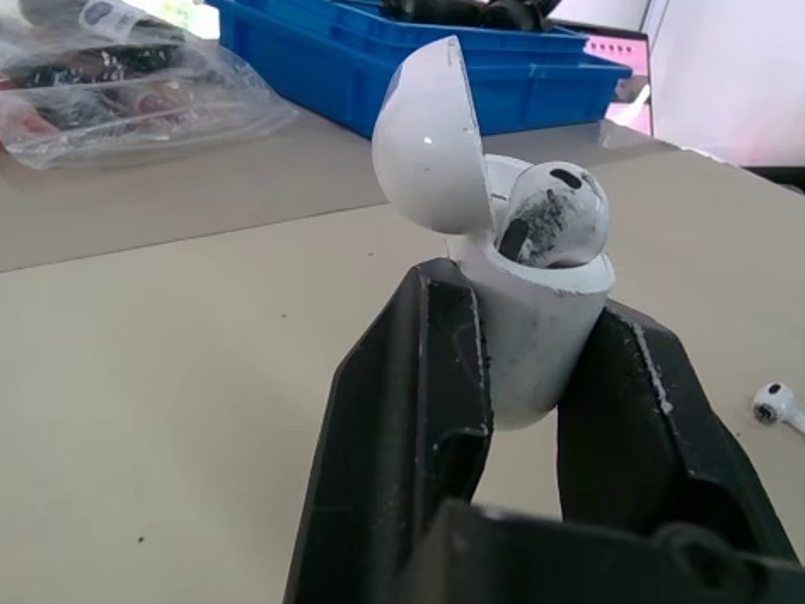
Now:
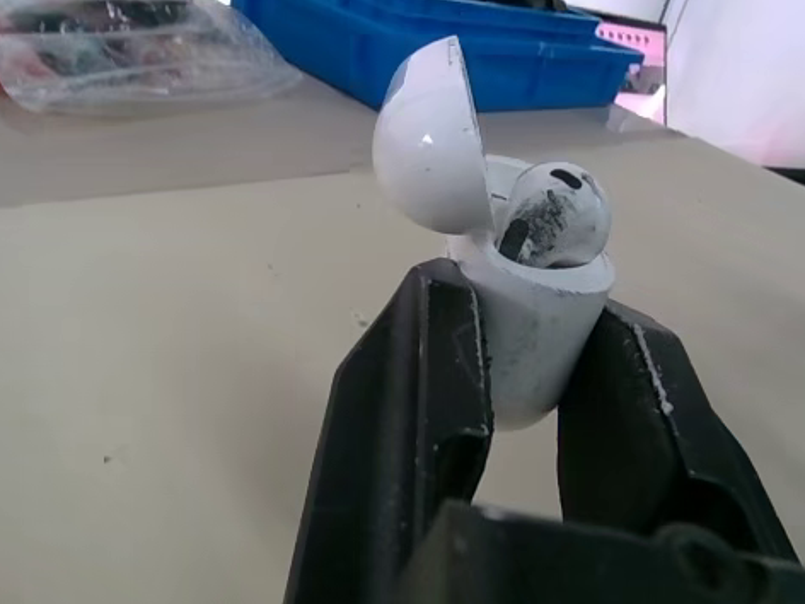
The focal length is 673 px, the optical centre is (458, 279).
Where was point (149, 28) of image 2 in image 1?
[144, 74]
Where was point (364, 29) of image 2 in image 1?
[357, 63]
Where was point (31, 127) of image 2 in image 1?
[32, 182]
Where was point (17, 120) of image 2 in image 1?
[16, 175]
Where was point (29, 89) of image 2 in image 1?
[31, 146]
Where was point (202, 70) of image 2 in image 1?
[199, 114]
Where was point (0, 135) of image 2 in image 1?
[2, 193]
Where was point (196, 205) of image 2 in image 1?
[205, 256]
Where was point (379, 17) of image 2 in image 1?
[372, 50]
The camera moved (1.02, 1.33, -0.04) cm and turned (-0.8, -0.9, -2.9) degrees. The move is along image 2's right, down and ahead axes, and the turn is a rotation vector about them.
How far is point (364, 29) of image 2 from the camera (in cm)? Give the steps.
In image 1: (357, 63)
Lens distortion: small
With the camera's turn undone = (357, 63) rotated by (0.8, 0.9, 2.9) degrees = (379, 48)
Shift in y = 48 - 29 = 19 px
Pixels from centre = 48 - 279 = -231 px
Depth = (focal length * move down - pixels from centre * move ahead) / shift = (673 * 1.33 - (-231) * (-0.04)) / 19 = (895.09 - 9.24) / 19 = 885.85 / 19 = 46.6 cm
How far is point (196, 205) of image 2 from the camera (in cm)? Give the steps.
In image 1: (205, 256)
Lens distortion: small
With the camera's turn undone = (205, 256) rotated by (0.8, 0.9, 2.9) degrees = (219, 234)
Shift in y = 234 - 205 = 29 px
Pixels from centre = 234 - 279 = -45 px
Depth = (focal length * move down - pixels from centre * move ahead) / shift = (673 * 1.33 - (-45) * (-0.04)) / 29 = (895.09 - 1.8) / 29 = 893.29 / 29 = 30.8 cm
